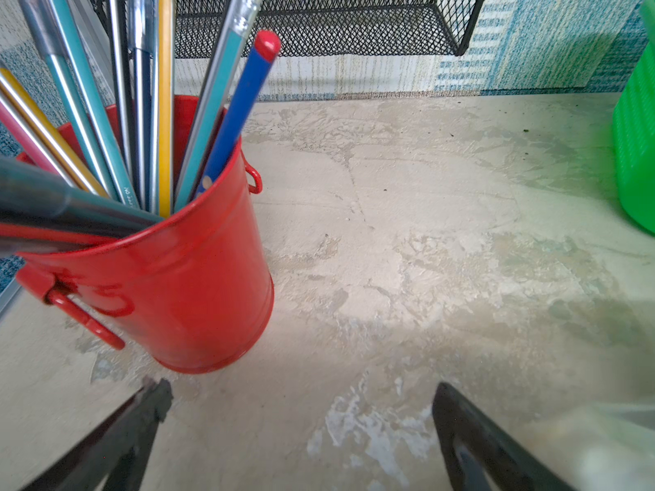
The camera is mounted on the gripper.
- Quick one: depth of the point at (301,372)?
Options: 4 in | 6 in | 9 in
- 6 in
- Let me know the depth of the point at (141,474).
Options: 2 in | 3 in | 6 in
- 3 in
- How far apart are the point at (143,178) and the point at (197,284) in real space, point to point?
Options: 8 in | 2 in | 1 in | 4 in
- 2 in
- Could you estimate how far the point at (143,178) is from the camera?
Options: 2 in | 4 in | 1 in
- 4 in
